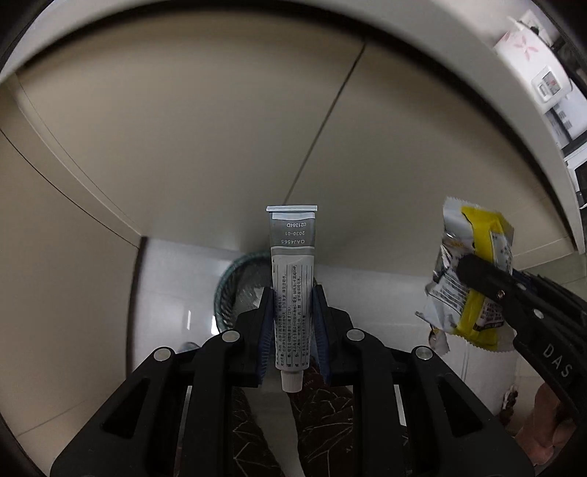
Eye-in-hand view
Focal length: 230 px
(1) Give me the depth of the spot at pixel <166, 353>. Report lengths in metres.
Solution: About 0.061 metres
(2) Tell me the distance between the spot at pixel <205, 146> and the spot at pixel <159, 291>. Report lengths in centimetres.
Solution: About 65.8 centimetres
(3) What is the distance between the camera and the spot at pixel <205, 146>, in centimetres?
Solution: About 23.3 centimetres
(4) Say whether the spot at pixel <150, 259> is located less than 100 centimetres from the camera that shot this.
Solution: Yes
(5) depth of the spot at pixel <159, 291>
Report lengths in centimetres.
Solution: About 69.4 centimetres
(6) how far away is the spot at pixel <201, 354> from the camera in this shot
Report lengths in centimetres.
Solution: About 6.2 centimetres
